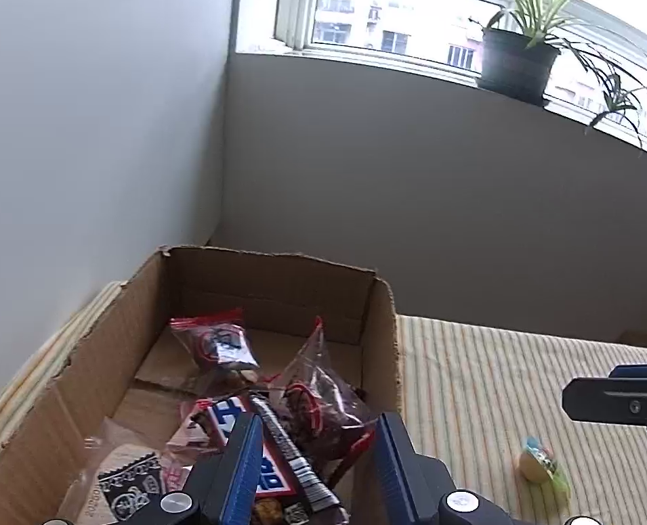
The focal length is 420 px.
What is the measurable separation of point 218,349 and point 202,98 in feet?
1.46

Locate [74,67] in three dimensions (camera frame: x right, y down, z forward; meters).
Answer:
(-0.186, -0.156, 0.252)

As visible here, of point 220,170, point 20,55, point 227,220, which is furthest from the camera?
point 227,220

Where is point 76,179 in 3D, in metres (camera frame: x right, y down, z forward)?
(-0.198, -0.073, 0.291)

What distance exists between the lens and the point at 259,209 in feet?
2.49

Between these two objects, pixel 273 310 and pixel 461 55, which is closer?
pixel 273 310

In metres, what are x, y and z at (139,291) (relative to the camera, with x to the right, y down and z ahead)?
(-0.122, 0.017, 0.258)

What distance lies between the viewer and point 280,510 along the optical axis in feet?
0.46

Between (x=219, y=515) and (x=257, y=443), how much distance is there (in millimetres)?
34

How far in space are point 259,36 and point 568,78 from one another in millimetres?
1177

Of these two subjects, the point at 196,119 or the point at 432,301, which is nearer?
the point at 196,119

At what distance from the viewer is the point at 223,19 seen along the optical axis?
561 mm

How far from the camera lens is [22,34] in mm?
182

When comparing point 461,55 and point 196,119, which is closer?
point 196,119

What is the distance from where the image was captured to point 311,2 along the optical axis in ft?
3.88

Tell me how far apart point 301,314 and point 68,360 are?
6.73 inches

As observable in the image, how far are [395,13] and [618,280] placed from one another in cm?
108.5

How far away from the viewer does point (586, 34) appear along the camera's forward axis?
1.14 m

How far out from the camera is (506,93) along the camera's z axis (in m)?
0.65

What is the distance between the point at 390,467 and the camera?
87 mm

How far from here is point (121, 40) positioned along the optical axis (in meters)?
0.31

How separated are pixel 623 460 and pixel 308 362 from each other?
25.9cm

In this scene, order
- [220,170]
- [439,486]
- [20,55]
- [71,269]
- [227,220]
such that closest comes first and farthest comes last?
1. [439,486]
2. [20,55]
3. [71,269]
4. [220,170]
5. [227,220]
